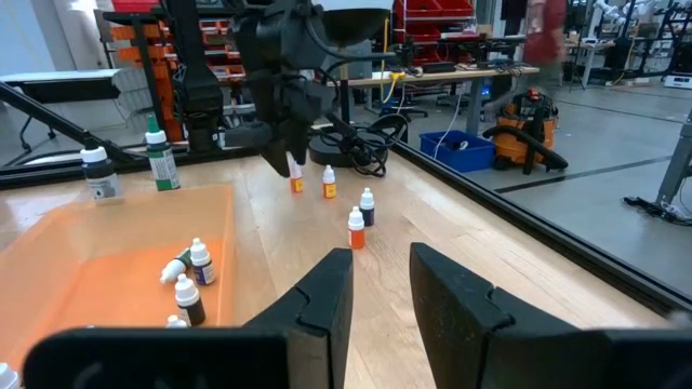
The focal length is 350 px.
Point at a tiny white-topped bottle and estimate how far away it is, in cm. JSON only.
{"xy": [200, 257], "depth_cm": 33.8}
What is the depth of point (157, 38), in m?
2.27
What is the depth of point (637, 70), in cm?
479.4
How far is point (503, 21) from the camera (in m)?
3.59
